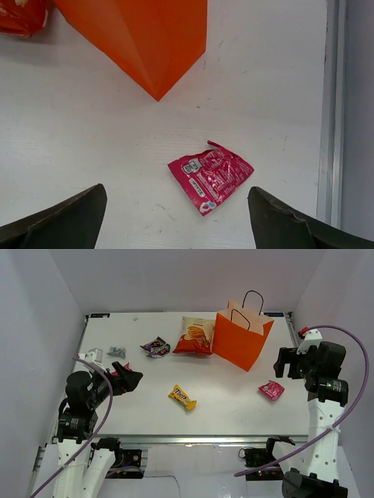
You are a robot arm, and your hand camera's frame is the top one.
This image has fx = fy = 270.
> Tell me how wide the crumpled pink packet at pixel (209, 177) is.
9.1 cm
